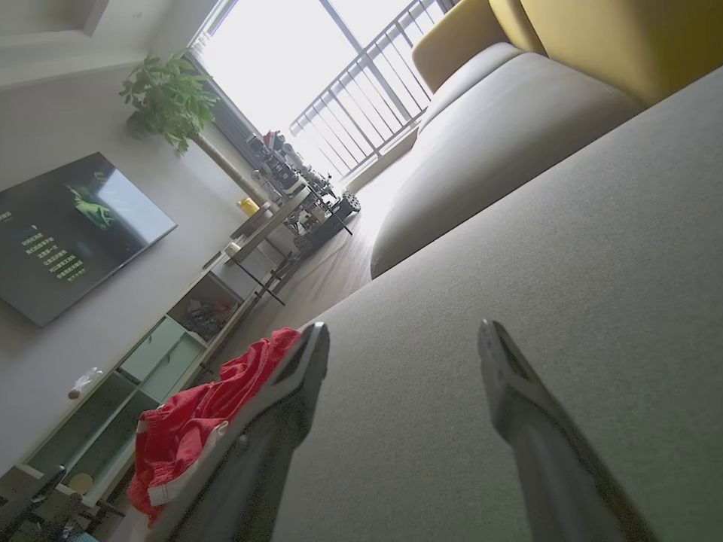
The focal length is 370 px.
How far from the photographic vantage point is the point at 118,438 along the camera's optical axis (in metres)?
2.080

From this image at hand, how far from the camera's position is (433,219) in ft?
2.392

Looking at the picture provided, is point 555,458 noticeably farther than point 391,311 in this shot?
No

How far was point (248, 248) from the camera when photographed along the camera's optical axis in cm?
255.9

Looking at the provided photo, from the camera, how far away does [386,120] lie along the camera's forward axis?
408.2 cm

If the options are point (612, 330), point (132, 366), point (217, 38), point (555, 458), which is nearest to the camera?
point (555, 458)

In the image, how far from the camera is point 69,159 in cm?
291.5

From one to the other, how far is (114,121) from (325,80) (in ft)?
6.463

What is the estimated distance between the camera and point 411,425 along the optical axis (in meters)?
0.270

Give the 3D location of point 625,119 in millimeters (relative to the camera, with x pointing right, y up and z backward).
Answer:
(412, 239, -557)

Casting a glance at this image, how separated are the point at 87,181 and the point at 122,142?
2.081 ft

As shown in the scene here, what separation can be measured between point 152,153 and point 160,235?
91.8 cm

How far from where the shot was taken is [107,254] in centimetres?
268.3

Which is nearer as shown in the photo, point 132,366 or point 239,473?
point 239,473

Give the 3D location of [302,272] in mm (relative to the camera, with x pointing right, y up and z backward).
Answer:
(-471, -21, -3081)

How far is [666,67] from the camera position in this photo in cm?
48.5

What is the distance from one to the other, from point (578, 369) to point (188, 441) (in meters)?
0.447

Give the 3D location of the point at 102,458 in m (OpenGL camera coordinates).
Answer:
(-1.362, -0.987, -1.977)

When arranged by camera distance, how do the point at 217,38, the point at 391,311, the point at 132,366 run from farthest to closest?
the point at 217,38
the point at 132,366
the point at 391,311

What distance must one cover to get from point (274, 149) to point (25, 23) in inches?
76.38

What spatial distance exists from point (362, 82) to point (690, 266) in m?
4.236

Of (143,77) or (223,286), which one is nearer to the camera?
(223,286)

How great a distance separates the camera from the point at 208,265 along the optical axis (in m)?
2.949
